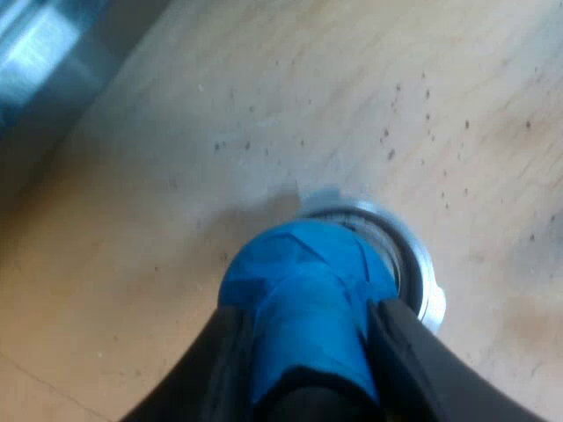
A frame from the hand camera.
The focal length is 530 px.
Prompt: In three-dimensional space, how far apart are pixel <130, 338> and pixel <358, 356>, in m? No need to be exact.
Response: 0.13 metres

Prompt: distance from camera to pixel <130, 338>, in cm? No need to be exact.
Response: 20 centimetres

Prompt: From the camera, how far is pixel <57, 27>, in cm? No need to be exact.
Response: 16 centimetres

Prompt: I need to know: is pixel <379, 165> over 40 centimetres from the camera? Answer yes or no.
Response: no

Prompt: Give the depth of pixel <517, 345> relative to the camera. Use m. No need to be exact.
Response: 0.23 metres

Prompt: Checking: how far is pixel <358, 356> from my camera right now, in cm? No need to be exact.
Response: 9 centimetres

